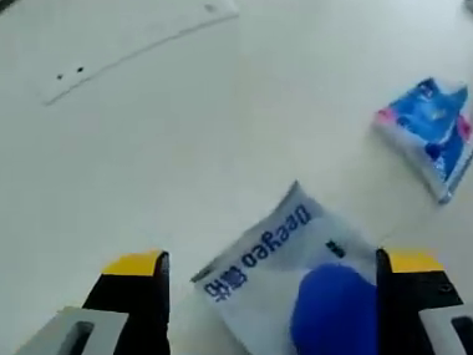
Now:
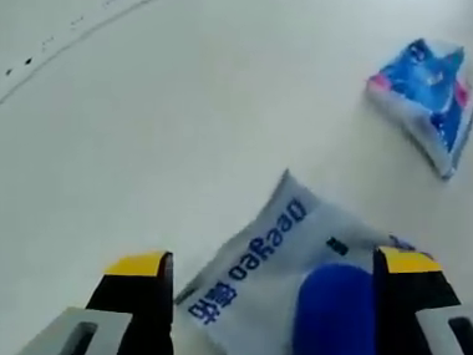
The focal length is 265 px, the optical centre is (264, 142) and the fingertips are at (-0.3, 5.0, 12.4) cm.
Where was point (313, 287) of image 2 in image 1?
[312, 283]
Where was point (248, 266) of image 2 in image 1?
[258, 255]
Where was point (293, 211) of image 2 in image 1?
[299, 214]
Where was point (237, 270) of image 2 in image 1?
[248, 258]
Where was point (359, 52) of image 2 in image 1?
[373, 87]
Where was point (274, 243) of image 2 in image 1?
[282, 238]
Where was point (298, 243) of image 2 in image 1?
[301, 242]
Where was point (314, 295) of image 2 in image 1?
[312, 292]
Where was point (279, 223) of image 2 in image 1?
[287, 222]
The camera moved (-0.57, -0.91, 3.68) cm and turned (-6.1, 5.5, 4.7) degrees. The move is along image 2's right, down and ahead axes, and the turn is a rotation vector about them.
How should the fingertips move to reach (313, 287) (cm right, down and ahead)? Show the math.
Same point in image 1: (312, 283)
Lens distortion: large, but it mostly cancels out here
Without the rotation = (312, 283) rotated by (6.1, -5.5, -4.7) degrees = (294, 244)
Parallax in y = 244 - 287 = -43 px
Pixels from centre = 244 - 142 = 102 px
Depth = (focal length * move down - pixels from centre * move ahead) / parallax = (265 * (-0.91) - 102 * 3.68) / (-43) = (-241.15 - 375.36) / (-43) = -616.51 / (-43) = 14.3 cm
Right of the camera ≈ 3.0 cm
Down from the camera ≈ 8.9 cm
Offset = (right, down, depth) - fingertips = (3.0, 8.9, 14.3) - (-0.3, 5.0, 12.4) = (3.3, 3.9, 1.9) cm
Between the fingers? no
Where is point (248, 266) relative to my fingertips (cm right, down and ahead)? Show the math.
Same point in image 1: (258, 255)
Lens distortion: large, but it mostly cancels out here
Without the rotation = (258, 255) rotated by (6.1, -5.5, -4.7) degrees = (241, 225)
Parallax in y = 225 - 266 = -41 px
Pixels from centre = 225 - 142 = 83 px
Depth = (focal length * move down - pixels from centre * move ahead) / parallax = (265 * (-0.91) - 83 * 3.68) / (-41) = (-241.15 - 305.44) / (-41) = -546.59 / (-41) = 13.3 cm
Right of the camera ≈ -0.9 cm
Down from the camera ≈ 6.8 cm
Offset = (right, down, depth) - fingertips = (-0.9, 6.8, 13.3) - (-0.3, 5.0, 12.4) = (-0.6, 1.8, 0.9) cm
Between the fingers? maybe
